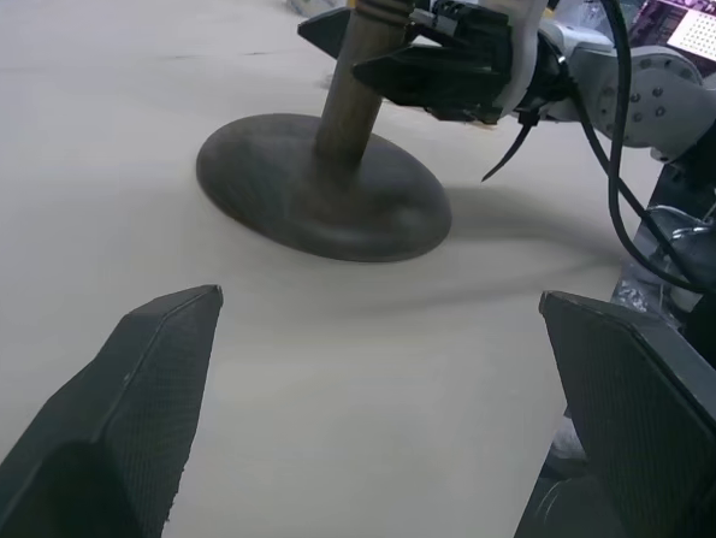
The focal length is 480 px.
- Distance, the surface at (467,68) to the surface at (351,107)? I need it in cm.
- About 6cm, straight-line.
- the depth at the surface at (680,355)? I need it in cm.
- About 7cm.
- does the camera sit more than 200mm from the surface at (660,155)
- Yep
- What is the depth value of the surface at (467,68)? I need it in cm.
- About 23cm.
